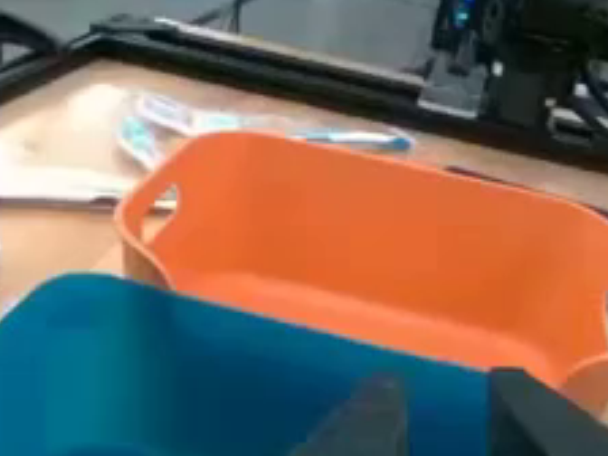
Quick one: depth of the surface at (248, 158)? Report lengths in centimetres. It's about 42.8 cm away.
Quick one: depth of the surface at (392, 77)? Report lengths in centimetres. It's about 83.5 cm away.
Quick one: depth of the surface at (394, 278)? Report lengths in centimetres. It's about 43.8 cm away.
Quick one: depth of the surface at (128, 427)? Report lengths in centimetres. It's about 32.0 cm away.
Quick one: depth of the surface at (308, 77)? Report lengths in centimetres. It's about 77.8 cm away.
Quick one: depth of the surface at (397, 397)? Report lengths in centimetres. It's about 9.6 cm away.
